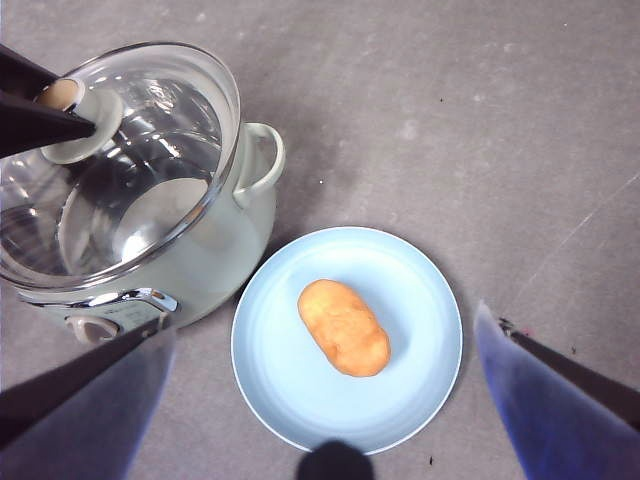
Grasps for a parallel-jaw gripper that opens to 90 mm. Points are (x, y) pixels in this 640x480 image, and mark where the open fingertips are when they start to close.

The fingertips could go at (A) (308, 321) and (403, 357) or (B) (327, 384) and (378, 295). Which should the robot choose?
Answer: B

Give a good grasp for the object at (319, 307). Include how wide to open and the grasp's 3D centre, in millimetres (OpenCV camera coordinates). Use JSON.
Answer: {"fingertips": [[310, 357], [381, 306]], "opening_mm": 74, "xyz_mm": [16, 79, 384]}

